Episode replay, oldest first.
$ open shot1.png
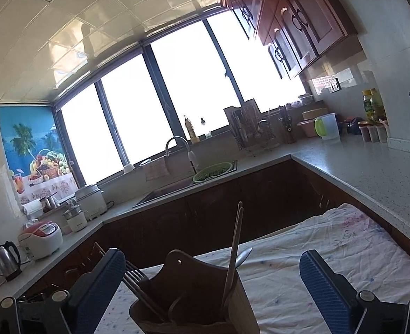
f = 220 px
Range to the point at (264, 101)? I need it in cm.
188.9 cm

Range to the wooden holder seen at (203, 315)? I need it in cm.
24.2 cm

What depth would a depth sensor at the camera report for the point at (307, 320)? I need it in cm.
24.1 cm

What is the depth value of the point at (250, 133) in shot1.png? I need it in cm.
158.1 cm

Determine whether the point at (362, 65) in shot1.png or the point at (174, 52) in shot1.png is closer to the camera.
The point at (362, 65) in shot1.png

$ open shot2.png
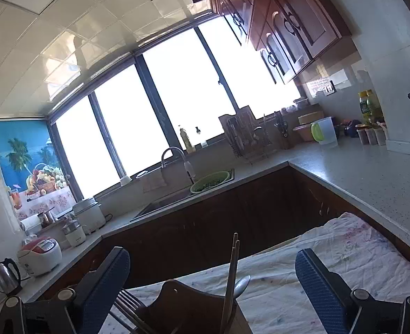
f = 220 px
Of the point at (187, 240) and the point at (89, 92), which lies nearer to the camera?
The point at (187, 240)

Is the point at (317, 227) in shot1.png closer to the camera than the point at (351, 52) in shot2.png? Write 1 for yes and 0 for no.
1

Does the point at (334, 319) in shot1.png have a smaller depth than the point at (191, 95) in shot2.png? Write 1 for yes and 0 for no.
1

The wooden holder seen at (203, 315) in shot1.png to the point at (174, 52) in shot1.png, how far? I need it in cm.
220.1 cm

